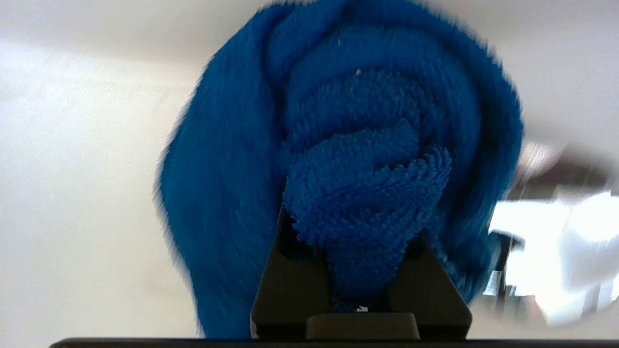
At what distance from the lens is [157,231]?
6.69 inches

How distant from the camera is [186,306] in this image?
6.74 inches

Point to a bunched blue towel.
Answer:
(339, 121)

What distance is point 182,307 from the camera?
170 mm
